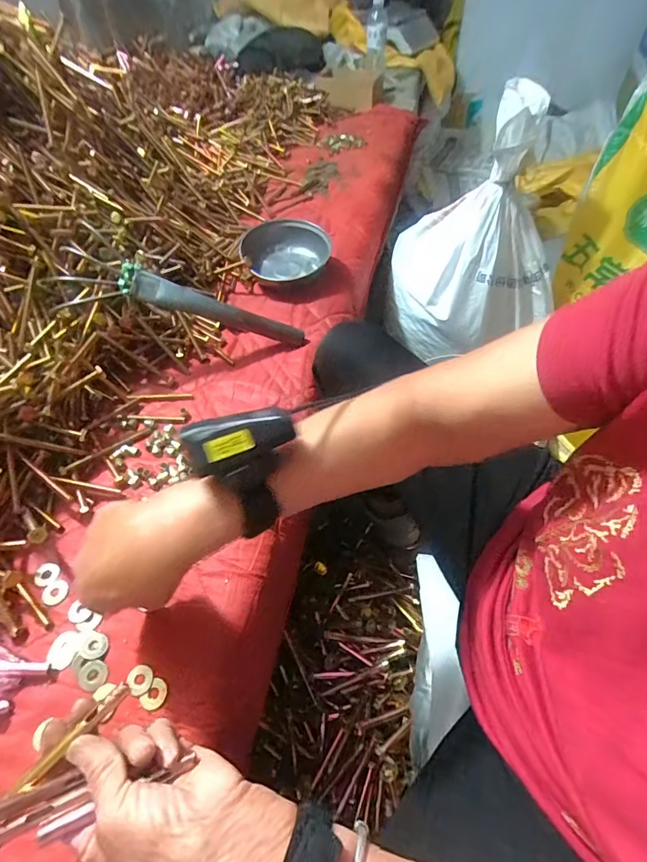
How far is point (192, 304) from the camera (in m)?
0.517
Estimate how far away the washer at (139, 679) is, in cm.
34.9
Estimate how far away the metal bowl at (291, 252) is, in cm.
70.6
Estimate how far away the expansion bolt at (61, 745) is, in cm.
27.3
